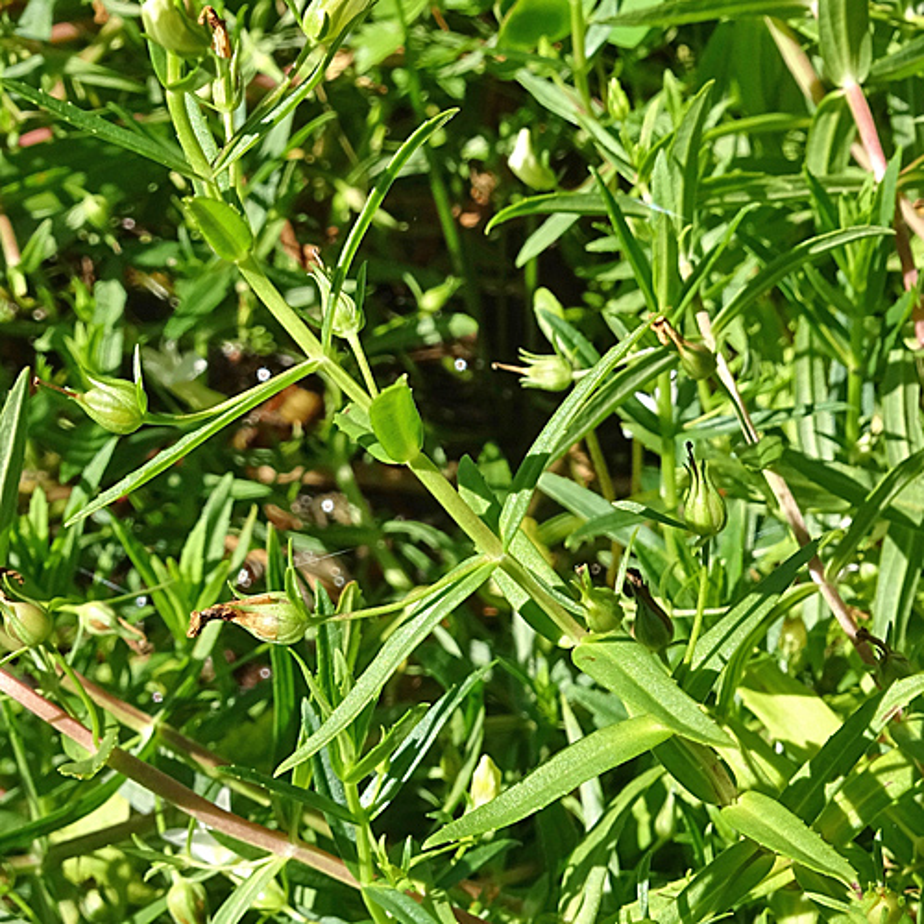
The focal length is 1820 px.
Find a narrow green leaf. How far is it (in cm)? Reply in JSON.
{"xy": [196, 438], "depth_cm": 19.7}
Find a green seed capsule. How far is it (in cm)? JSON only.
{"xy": [703, 501], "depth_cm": 21.5}
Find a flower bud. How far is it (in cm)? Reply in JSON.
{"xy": [257, 618], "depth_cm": 20.1}
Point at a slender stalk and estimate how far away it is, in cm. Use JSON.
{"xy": [786, 499], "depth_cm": 24.7}
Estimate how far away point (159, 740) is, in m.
0.26
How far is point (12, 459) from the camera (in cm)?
25.1
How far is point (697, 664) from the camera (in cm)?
22.0
